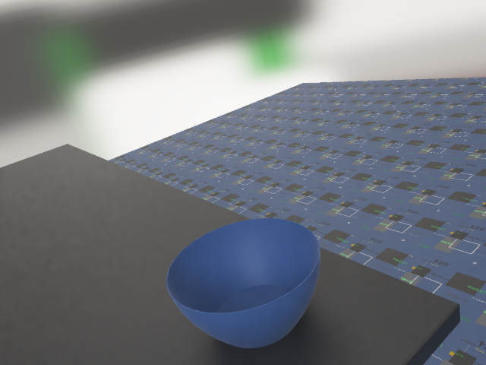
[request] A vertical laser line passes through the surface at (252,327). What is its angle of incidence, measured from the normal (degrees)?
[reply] 72 deg
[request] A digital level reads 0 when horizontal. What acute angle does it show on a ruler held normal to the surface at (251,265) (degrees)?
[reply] 31 deg
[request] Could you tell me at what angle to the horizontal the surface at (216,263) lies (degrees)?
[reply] 66 deg
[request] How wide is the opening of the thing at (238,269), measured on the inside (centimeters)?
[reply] 18.8 cm
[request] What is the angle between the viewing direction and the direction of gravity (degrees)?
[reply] 68 deg
